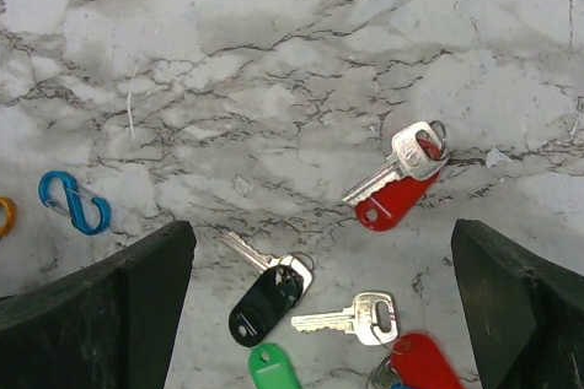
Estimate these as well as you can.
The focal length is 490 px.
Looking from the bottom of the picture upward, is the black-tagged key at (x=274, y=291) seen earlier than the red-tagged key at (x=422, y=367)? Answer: no
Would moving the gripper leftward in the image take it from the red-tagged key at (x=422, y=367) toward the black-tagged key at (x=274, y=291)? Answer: yes
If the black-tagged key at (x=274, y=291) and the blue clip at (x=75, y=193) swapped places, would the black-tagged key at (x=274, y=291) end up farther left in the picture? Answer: yes
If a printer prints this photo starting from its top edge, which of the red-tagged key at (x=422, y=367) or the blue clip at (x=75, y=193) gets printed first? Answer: the blue clip
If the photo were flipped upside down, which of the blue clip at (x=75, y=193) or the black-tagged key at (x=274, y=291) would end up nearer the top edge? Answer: the black-tagged key
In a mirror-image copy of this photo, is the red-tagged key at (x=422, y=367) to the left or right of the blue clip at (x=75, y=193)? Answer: left
